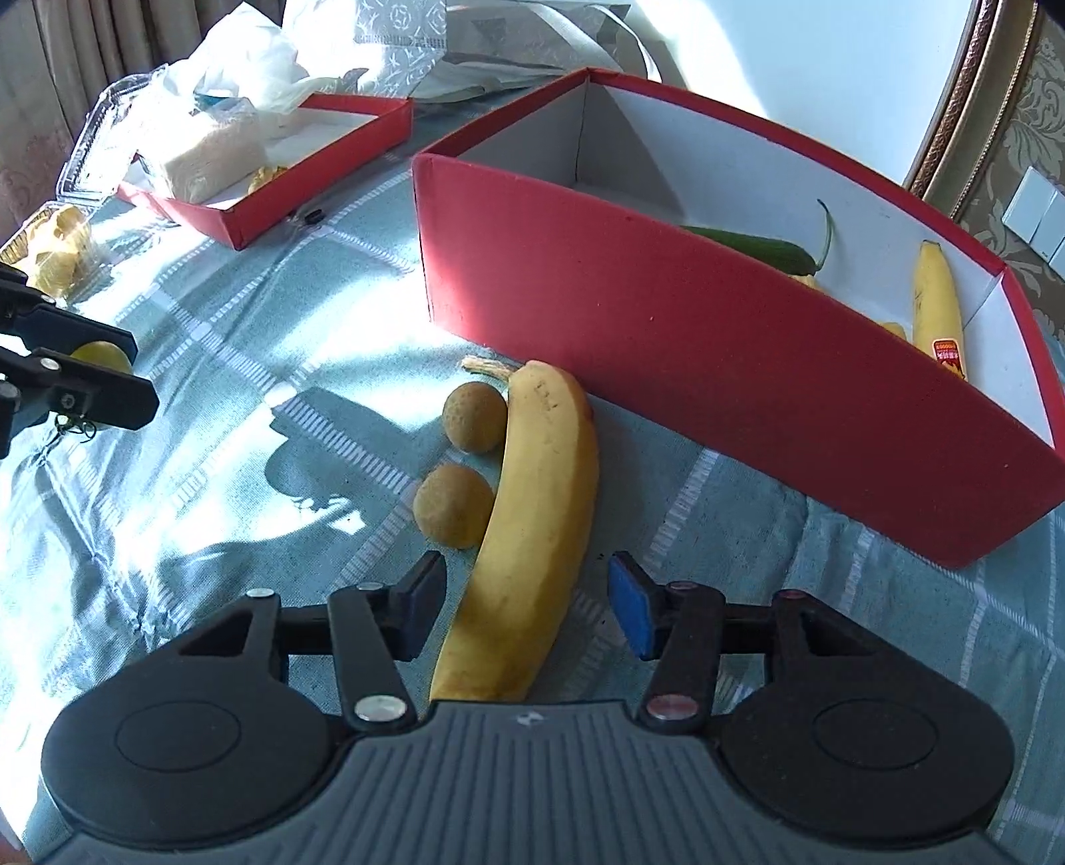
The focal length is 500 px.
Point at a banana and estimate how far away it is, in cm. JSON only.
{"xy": [536, 525], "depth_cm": 16.2}
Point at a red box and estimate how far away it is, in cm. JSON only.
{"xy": [699, 372], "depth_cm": 18.1}
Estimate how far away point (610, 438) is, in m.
0.212
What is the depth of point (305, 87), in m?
0.364
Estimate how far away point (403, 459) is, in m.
0.204
